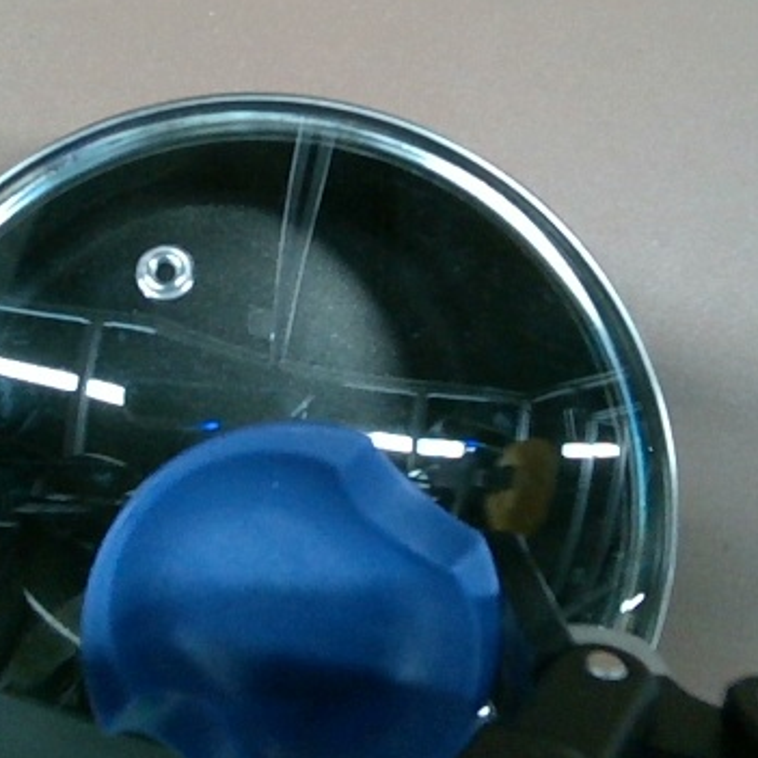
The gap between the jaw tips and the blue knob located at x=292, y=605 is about 1.7 in.
